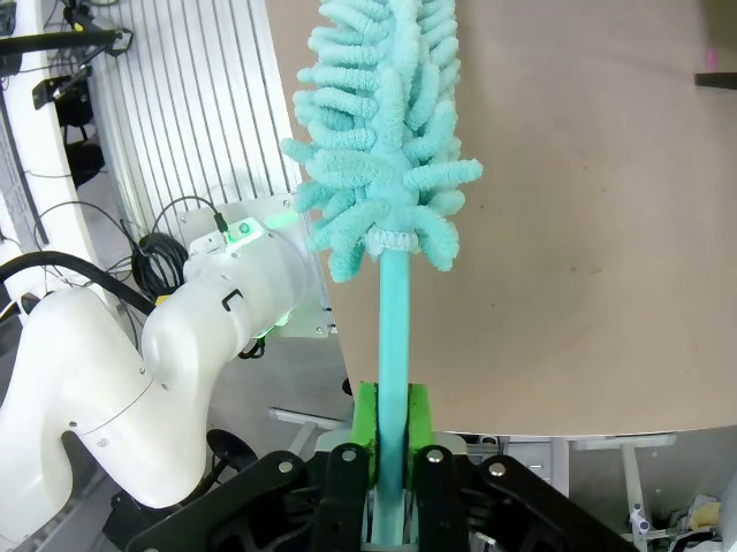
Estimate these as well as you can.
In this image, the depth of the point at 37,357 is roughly 27 cm.
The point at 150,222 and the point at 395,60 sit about 74 cm from each other.
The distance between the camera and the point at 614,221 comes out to 32 cm.
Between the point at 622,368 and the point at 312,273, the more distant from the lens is the point at 312,273.
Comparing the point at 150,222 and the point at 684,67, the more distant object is the point at 150,222.
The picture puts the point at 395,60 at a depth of 13 cm.
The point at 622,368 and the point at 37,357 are 55 cm apart.
